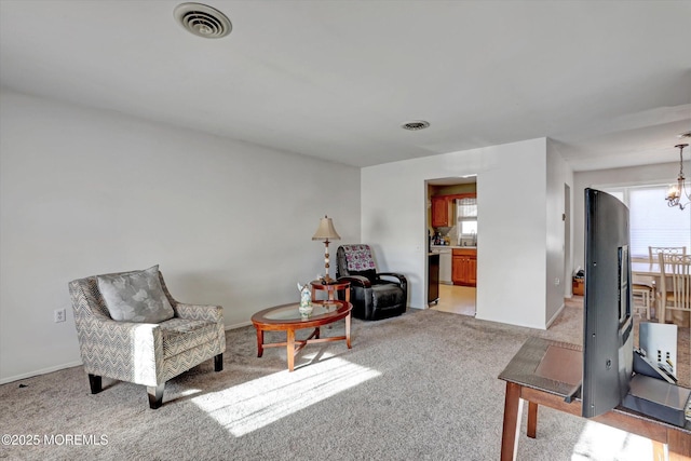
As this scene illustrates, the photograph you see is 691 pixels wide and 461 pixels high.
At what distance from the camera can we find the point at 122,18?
5.69 ft

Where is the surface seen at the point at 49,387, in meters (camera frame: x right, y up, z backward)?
(-2.30, -1.22, -2.49)

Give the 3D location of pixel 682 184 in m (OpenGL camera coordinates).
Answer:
(5.37, 0.74, -5.10)

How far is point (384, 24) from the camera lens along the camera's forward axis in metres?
1.78

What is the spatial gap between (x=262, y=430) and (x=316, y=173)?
3742mm

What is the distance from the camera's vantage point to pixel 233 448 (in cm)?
178

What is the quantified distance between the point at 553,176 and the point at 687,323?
2.48m

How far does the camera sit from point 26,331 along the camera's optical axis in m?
2.66

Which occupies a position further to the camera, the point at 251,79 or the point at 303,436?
the point at 251,79

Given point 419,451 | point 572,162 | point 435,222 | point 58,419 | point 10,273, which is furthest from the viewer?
point 435,222

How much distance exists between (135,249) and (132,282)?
2.35ft

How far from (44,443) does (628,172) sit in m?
8.25

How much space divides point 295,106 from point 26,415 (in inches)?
118

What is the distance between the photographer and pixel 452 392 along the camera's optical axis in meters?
2.38

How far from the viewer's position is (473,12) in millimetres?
1681

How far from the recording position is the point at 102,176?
303cm

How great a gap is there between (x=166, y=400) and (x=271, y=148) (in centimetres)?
317

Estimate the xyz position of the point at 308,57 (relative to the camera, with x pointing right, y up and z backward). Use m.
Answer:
(-0.25, 1.14, -2.12)

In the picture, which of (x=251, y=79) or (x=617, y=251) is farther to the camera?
(x=251, y=79)

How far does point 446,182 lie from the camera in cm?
704

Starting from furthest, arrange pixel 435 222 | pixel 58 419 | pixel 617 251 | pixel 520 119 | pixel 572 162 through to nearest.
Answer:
pixel 435 222, pixel 572 162, pixel 520 119, pixel 58 419, pixel 617 251

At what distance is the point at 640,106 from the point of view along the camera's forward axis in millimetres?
2938

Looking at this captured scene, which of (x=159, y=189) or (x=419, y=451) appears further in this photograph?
(x=159, y=189)
